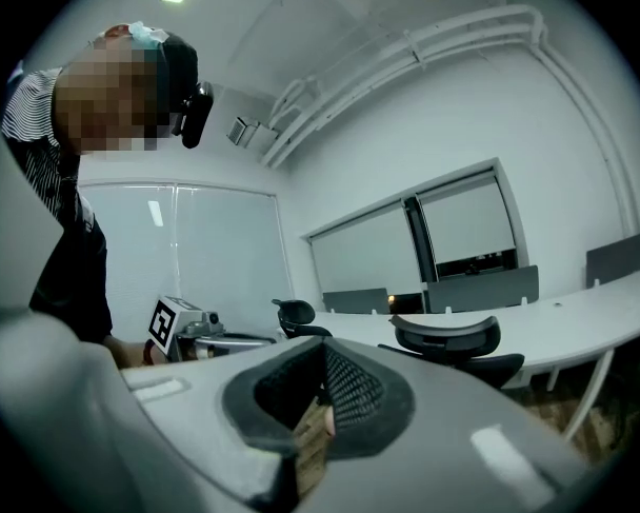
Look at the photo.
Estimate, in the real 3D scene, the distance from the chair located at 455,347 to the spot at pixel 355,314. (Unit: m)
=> 1.319 m
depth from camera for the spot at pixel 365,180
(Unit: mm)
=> 1437 mm
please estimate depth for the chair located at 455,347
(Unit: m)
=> 0.311 m
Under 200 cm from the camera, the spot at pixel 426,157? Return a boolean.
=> True
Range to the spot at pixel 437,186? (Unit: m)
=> 1.123 m
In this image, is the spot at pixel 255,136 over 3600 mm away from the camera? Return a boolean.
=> False
